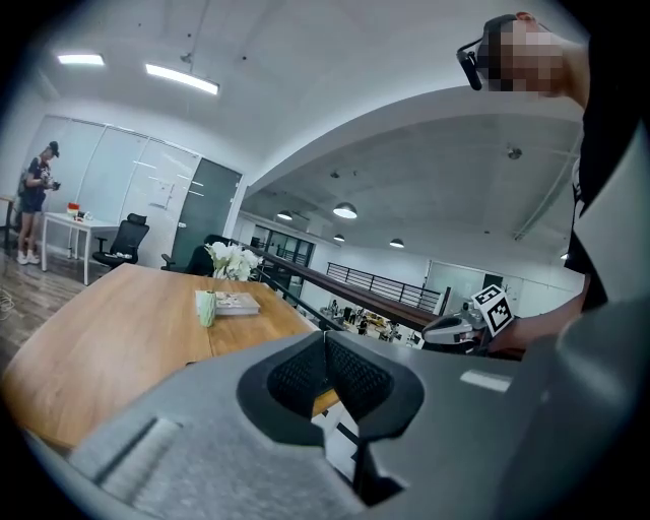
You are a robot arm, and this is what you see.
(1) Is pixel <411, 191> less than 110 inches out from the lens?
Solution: No.
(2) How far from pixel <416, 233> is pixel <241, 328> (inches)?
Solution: 269.7 inches.
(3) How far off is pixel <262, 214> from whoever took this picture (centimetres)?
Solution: 612.5 centimetres.
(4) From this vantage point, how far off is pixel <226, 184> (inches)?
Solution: 103.8 inches.
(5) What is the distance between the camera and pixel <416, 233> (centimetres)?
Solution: 578.4 centimetres.
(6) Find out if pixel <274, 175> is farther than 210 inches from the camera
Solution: No.
